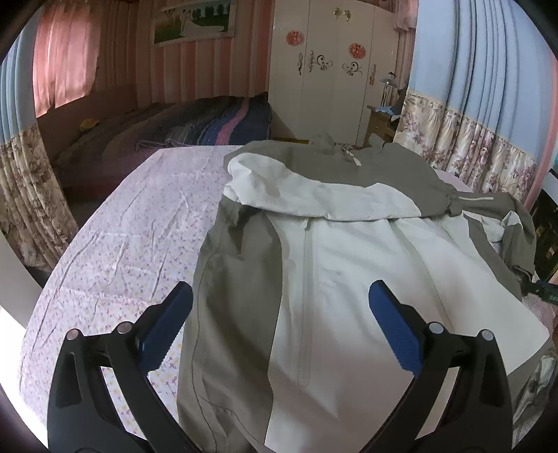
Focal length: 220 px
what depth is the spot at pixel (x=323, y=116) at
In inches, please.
Roughly 95.8 inches.
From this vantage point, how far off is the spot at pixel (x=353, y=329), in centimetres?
Looks like 19.2 centimetres.
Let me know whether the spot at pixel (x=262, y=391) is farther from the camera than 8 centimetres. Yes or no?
yes
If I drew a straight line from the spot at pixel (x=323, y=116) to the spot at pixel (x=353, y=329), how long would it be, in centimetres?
Straight line: 271.2 centimetres.
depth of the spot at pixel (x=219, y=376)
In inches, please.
About 5.4 inches.
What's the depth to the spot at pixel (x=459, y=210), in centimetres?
Close to 32.6 centimetres.
